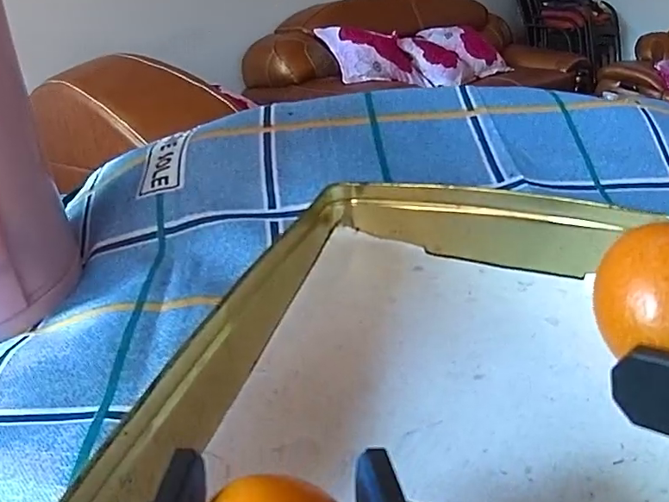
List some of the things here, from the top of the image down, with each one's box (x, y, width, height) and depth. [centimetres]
pink and white pillow: [417, 26, 93, 53], 246.5 cm
pink and white pillow: [313, 27, 109, 58], 213.9 cm
pink and white pillow: [398, 35, 78, 51], 224.3 cm
brown leather sofa: [29, 53, 212, 139], 113.8 cm

